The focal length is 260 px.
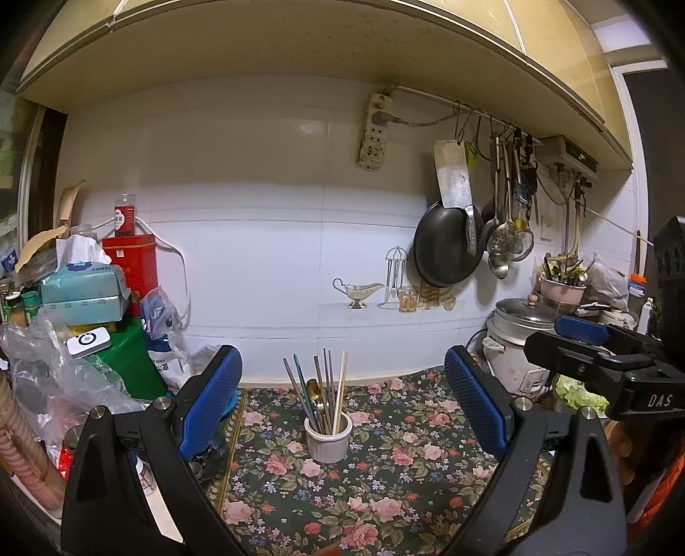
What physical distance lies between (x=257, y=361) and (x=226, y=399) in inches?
24.19

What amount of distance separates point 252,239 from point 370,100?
44.3cm

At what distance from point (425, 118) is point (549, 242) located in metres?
0.685

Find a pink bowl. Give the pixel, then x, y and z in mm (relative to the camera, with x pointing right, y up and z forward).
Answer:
(561,293), at (713, -58, 639)

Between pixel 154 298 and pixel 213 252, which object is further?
pixel 213 252

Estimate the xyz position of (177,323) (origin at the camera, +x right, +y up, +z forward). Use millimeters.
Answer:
(-366, -105, 491)

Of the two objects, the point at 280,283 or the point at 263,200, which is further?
the point at 280,283

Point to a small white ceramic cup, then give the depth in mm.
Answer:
[328, 440], 415 mm

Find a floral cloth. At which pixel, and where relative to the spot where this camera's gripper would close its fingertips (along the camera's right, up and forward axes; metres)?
[385,491], offset (0.080, -0.374, 0.238)

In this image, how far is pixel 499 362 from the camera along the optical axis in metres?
0.623

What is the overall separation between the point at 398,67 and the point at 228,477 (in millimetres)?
932

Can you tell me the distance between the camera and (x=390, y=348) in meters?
0.725

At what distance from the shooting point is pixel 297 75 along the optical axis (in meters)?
0.514

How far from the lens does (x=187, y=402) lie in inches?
2.81

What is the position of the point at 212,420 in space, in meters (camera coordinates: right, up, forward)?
(-0.048, -0.053, 0.078)

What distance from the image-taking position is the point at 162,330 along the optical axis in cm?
42.4

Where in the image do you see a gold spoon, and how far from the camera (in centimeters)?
(313, 389), 50.4 centimeters

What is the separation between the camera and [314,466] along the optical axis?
42.9 centimetres

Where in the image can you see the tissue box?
[84,291]

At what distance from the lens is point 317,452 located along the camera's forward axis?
1.426ft

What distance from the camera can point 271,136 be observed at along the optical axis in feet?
1.779
